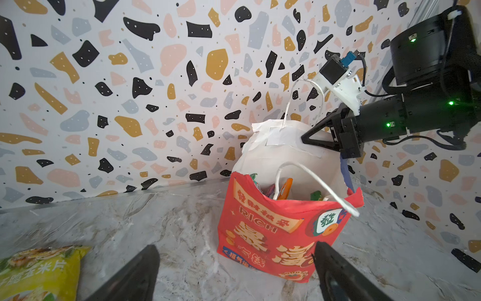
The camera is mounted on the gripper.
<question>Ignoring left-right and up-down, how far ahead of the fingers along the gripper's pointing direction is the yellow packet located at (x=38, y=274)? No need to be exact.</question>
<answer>Around 0.10m</answer>
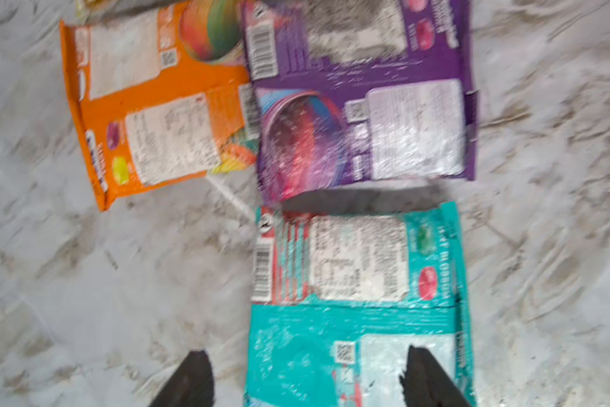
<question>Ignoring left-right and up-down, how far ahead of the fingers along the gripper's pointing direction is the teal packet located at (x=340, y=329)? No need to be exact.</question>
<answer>Around 0.10m</answer>
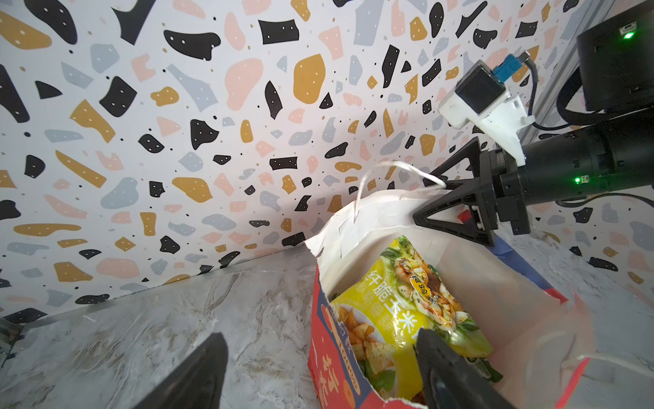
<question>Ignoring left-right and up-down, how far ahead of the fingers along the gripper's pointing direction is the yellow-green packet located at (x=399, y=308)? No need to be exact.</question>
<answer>Around 0.10m</answer>
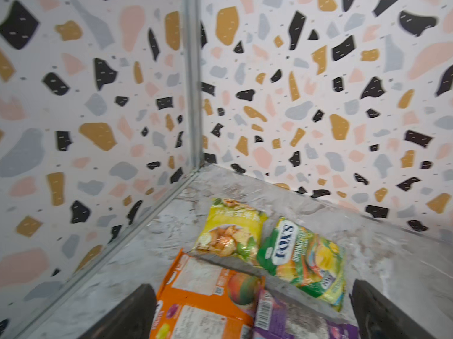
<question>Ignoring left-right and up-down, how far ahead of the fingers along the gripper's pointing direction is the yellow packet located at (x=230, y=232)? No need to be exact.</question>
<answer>Around 0.21m</answer>
